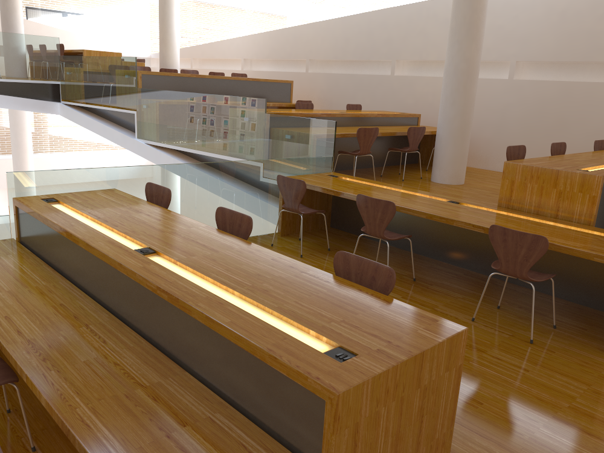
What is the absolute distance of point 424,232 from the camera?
503cm

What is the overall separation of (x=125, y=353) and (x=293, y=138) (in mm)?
4134

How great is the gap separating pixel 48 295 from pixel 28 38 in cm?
804

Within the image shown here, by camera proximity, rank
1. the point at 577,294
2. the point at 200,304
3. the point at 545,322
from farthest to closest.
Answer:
the point at 577,294 > the point at 545,322 > the point at 200,304

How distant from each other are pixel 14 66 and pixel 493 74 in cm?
802

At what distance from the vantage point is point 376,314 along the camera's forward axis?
7.20ft

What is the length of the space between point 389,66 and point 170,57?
4.76 meters

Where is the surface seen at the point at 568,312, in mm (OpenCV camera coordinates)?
(1950, 629, 3914)

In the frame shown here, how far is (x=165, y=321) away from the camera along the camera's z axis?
2.39 metres

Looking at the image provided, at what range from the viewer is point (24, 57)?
9.32 m

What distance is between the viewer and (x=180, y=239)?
10.1ft

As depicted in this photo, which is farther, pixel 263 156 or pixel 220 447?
pixel 263 156

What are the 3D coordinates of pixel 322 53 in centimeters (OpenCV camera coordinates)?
(41, -344, 1064)

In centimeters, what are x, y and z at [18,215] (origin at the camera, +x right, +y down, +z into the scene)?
(-202, -8, 382)

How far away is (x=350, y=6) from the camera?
33.2 ft

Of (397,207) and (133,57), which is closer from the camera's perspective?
(397,207)

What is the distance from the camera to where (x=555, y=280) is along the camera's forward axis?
4189mm

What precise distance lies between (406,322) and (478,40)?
17.4 feet

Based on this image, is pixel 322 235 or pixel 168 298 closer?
pixel 168 298

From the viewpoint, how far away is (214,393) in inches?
83.8

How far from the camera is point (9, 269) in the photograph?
130 inches

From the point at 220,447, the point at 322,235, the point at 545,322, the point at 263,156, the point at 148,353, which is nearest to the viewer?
the point at 220,447

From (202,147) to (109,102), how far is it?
98.8 inches
